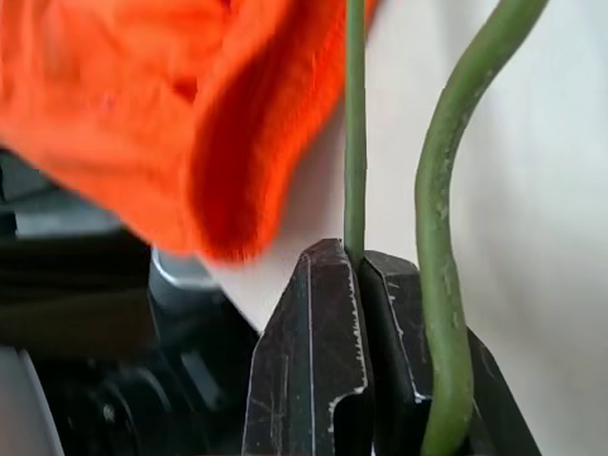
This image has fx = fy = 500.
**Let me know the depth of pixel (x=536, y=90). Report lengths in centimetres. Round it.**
13 centimetres

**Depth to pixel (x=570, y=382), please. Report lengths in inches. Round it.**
5 inches

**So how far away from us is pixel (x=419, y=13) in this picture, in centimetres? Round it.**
15 centimetres

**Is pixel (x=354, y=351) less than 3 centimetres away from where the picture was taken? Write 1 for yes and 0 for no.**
0

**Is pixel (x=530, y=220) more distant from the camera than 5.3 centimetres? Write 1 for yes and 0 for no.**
1

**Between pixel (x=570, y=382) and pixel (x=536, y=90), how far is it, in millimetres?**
76 millimetres

